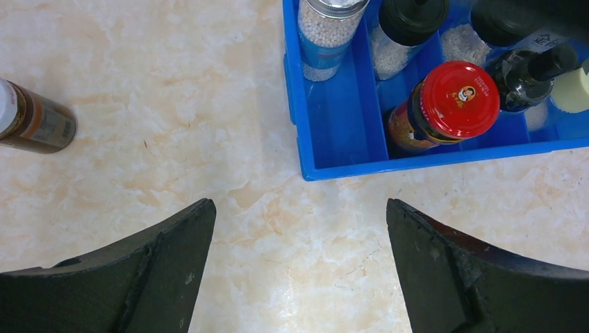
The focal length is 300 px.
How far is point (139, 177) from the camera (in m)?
0.352
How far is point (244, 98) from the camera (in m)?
0.374
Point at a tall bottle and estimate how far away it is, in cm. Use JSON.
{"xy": [524, 71], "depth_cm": 26.9}
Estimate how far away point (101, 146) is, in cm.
35.3
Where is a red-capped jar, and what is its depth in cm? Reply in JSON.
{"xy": [446, 114], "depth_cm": 24.0}
